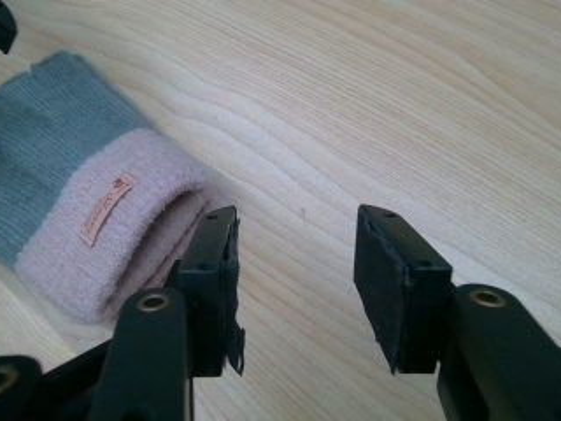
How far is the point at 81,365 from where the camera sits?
62 mm

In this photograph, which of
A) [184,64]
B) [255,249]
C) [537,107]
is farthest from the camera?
[184,64]

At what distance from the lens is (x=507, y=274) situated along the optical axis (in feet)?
0.569

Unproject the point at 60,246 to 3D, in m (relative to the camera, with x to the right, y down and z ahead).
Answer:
(-0.089, 0.014, 0.150)

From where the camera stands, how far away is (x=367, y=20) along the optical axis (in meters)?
0.237

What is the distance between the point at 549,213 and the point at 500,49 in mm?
101

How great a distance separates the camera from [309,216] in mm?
188

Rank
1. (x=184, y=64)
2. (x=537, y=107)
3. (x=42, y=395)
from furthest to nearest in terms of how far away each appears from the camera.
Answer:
(x=184, y=64) → (x=537, y=107) → (x=42, y=395)

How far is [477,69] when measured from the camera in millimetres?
218

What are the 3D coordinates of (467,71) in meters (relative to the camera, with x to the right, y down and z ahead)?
(0.105, -0.079, 0.218)

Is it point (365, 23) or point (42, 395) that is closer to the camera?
point (42, 395)

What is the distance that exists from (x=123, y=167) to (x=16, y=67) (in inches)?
5.77

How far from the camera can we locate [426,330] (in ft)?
0.244

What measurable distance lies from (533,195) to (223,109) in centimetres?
16.4

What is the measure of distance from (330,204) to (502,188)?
84 mm

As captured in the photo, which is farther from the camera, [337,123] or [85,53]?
[85,53]

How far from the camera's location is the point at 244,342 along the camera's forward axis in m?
0.166

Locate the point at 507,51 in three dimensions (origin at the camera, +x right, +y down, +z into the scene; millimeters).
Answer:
(129, -91, 221)

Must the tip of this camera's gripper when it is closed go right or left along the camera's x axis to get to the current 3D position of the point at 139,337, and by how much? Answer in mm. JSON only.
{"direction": "left", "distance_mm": 27}

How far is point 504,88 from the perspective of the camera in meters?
0.211

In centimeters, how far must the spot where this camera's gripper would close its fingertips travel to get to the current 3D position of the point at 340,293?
7.2

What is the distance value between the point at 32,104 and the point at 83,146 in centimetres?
4.4

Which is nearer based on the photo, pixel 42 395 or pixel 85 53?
pixel 42 395

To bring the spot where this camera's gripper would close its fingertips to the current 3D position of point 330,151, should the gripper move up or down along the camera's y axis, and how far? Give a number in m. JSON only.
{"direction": "up", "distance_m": 0.037}

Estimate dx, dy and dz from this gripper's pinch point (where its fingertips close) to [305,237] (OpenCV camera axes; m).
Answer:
(0.008, 0.007, 0.072)

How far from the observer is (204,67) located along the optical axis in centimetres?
22.8

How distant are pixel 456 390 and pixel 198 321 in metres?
0.048
